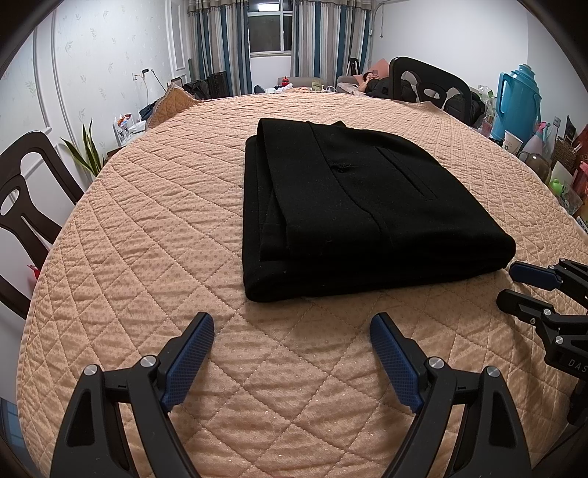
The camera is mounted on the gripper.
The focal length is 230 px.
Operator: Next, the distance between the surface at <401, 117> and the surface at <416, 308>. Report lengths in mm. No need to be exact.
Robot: about 461 millimetres
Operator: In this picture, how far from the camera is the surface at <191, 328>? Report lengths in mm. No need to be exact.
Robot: about 95 millimetres
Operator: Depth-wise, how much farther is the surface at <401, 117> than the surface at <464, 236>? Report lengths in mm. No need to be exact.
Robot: about 276 millimetres
